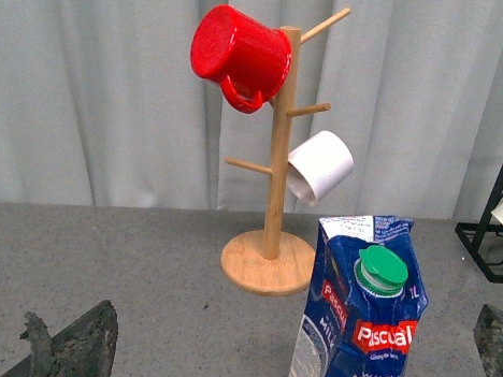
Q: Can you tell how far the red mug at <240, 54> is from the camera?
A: 371 mm.
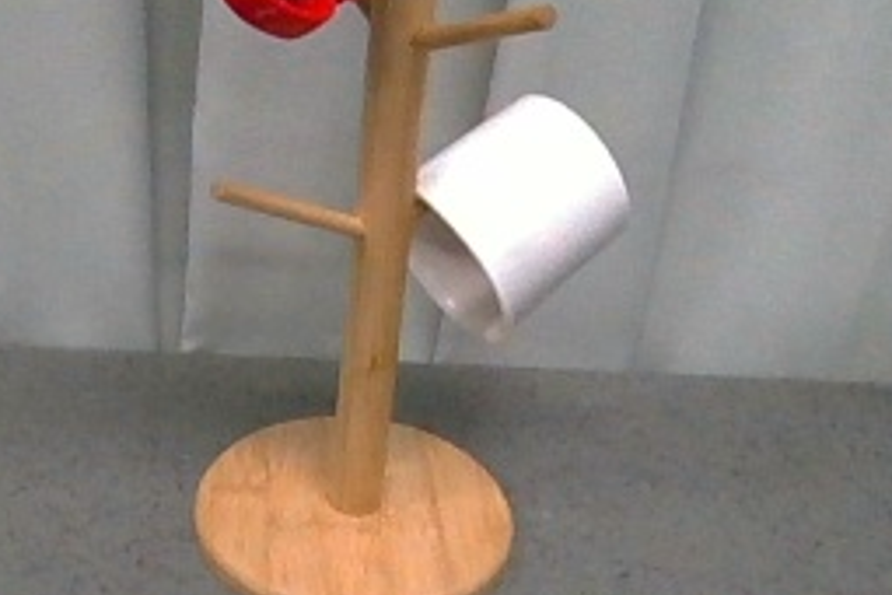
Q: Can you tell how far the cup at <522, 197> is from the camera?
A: 498 mm.
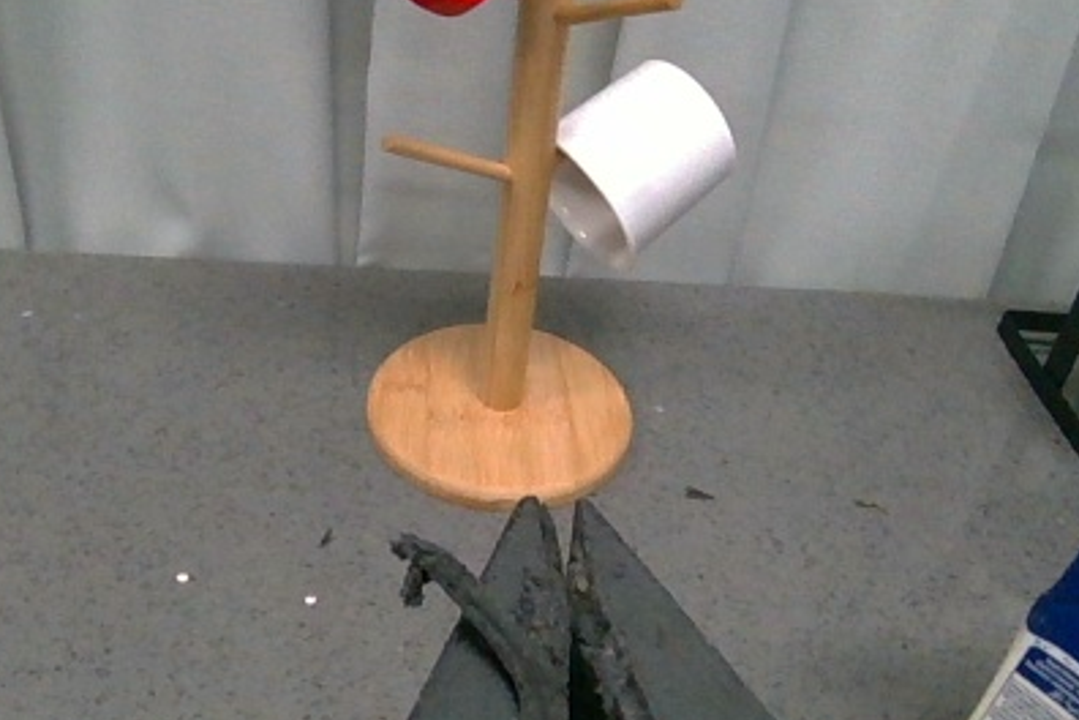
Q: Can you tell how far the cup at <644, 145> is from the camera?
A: 458 mm.
